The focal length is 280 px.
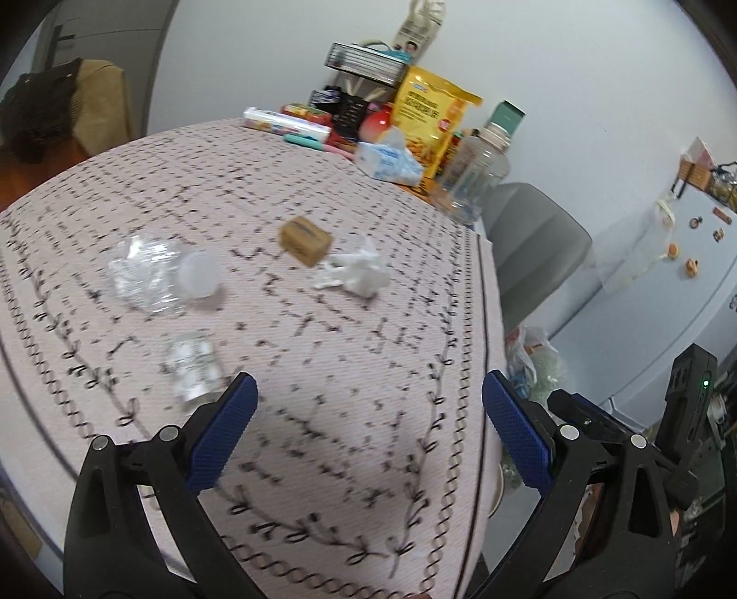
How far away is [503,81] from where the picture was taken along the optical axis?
67.8 centimetres

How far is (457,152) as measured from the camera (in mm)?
507

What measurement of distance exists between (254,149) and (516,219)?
798 millimetres

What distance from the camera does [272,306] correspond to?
0.226m

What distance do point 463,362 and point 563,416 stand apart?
0.420 feet

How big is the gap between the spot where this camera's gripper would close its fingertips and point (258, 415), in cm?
8.6

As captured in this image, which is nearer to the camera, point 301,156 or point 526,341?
point 301,156

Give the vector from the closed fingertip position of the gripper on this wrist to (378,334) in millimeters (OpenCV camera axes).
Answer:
(10, 1, 123)

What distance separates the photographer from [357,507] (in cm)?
14.0

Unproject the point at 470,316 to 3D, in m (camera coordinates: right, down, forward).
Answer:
(0.127, 0.026, 0.336)

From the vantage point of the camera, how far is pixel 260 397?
0.169 m

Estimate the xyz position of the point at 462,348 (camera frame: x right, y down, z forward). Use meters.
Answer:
(0.102, 0.057, 0.289)

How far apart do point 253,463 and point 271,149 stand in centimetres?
49.0

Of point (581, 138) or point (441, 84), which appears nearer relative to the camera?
point (441, 84)

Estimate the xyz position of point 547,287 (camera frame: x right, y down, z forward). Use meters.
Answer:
(0.456, -0.019, 0.617)

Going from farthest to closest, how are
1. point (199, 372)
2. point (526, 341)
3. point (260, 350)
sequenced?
1. point (526, 341)
2. point (260, 350)
3. point (199, 372)

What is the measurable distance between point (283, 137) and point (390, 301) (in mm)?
470

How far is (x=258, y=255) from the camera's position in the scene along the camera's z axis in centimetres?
25.8

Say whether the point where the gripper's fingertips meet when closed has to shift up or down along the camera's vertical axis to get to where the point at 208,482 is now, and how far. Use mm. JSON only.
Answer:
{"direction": "down", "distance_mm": 21}

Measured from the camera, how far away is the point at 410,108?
0.605 metres

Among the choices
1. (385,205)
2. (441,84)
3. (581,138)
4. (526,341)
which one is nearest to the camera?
(385,205)

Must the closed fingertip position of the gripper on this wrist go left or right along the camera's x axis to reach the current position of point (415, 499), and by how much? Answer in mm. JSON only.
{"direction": "right", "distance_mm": 33}

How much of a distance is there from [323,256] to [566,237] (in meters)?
0.722

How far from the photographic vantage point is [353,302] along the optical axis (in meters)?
0.270

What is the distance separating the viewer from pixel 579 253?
598mm

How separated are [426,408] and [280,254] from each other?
0.199 m

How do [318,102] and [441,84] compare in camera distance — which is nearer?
[441,84]
